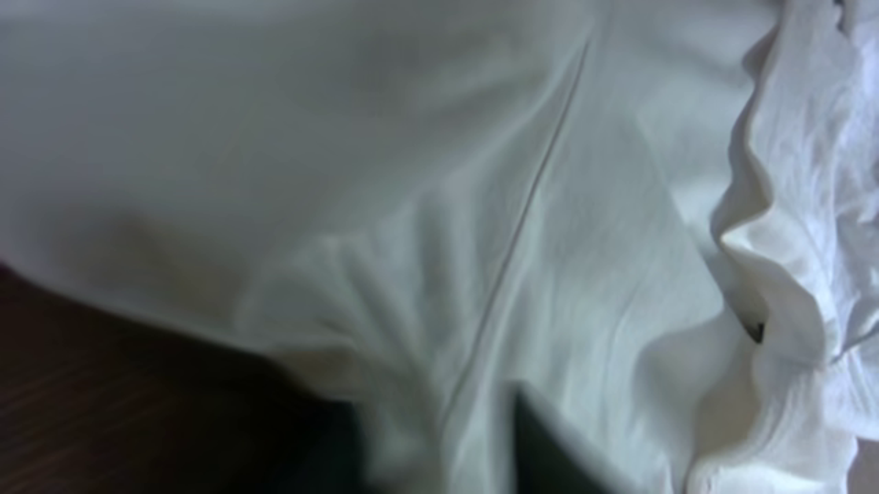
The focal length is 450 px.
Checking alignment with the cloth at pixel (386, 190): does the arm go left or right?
left
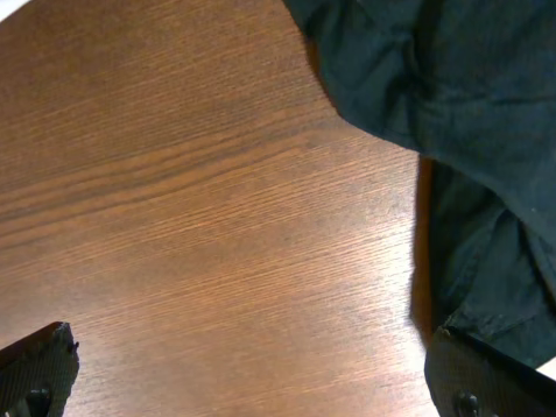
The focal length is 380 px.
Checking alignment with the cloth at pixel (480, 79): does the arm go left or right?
right
